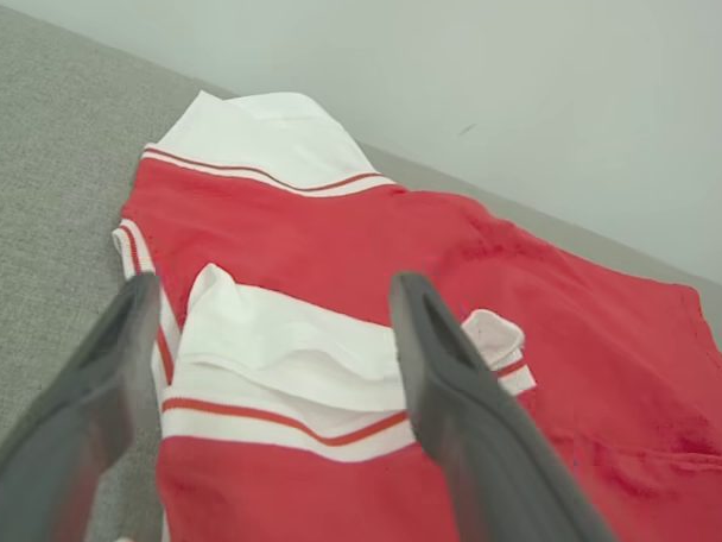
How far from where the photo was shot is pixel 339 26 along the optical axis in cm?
50.9

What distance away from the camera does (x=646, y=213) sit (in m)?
0.727

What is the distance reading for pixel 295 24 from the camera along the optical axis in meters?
0.499

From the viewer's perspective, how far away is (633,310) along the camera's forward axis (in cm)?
41.1

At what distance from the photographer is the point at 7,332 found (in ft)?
0.583

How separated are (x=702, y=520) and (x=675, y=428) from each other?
53 mm

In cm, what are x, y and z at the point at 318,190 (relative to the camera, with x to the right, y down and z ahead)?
(-2.3, -4.3, 31.2)

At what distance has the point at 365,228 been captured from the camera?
0.984ft

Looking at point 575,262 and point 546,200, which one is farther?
point 546,200

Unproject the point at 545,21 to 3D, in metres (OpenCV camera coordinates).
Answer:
(0.167, -0.228, 0.543)

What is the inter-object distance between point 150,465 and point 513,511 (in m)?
0.139

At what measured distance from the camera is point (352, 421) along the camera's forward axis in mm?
195

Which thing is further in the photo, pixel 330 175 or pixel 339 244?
pixel 330 175

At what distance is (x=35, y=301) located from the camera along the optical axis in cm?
19.0

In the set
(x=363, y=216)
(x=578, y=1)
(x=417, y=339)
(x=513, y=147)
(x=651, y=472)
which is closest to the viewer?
(x=417, y=339)

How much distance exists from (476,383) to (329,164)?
264 millimetres

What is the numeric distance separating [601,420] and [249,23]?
406mm

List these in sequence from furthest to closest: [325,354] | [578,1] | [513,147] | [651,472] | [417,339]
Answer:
[513,147] → [578,1] → [651,472] → [325,354] → [417,339]

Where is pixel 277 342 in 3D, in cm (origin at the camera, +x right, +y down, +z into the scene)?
(-2.8, 2.4, 19.4)

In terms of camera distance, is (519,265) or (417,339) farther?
(519,265)

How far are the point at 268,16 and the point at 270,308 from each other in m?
0.369

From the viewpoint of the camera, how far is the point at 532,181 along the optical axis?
66.7 cm

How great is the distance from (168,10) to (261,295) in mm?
370
